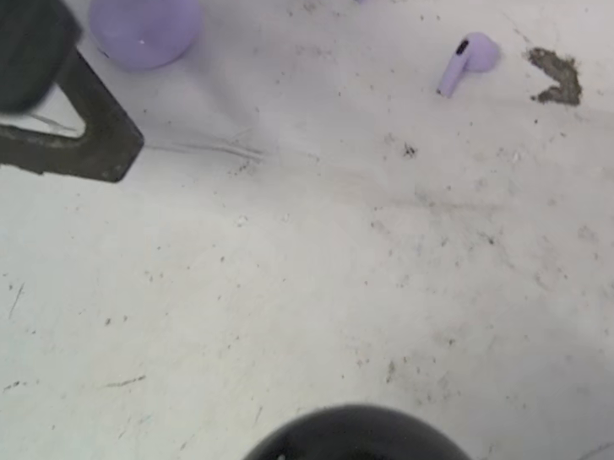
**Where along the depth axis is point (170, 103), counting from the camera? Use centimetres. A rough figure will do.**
25 centimetres.

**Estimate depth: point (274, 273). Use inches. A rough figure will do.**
Roughly 9 inches.

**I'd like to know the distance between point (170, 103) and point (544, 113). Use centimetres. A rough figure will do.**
Straight line: 16 centimetres.

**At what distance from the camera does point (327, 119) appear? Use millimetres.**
About 241 millimetres from the camera.

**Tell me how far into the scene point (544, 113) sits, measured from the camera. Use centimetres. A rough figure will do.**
Approximately 23 centimetres.

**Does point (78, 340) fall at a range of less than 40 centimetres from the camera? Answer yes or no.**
Yes.

